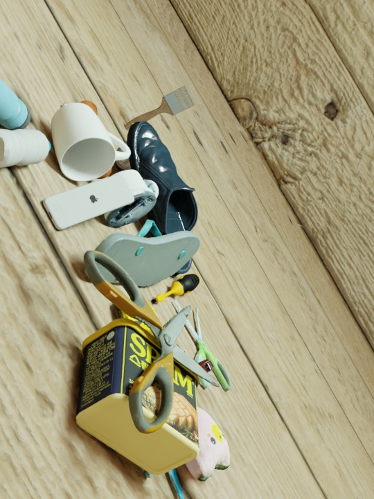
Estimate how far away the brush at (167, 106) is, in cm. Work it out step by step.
Opposite edges: (125, 127), (189, 95)
Actual span across the view ≈ 14.4 cm
Apparent span = √((189 - 125)² + (127 - 95)²) = 72 px
Focal length ≈ 640 px
Depth = focal length × actual span / apparent span = 640 × 14.4 / 72 = 128.0 cm
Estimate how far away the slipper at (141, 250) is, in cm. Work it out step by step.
Opposite edges: (100, 273), (197, 235)
Actual span across the view ≈ 14.6 cm
Apparent span = √((197 - 100)² + (273 - 235)²) = 104 px
Depth = focal length × actual span / apparent span = 640 × 14.6 / 104 = 89.8 cm
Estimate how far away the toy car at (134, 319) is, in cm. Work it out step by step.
Opposite edges: (114, 306), (155, 332)
Actual span across the view ≈ 6.4 cm
Apparent span = √((155 - 114)² + (332 - 306)²) = 49 px
Depth = focal length × actual span / apparent span = 640 × 6.4 / 49 = 83.6 cm
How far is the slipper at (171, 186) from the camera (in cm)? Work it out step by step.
Opposite edges: (141, 121), (181, 230)
Actual span across the view ≈ 19.4 cm
Apparent span = √((181 - 141)² + (230 - 121)²) = 116 px
Depth = focal length × actual span / apparent span = 640 × 19.4 / 116 = 107.0 cm
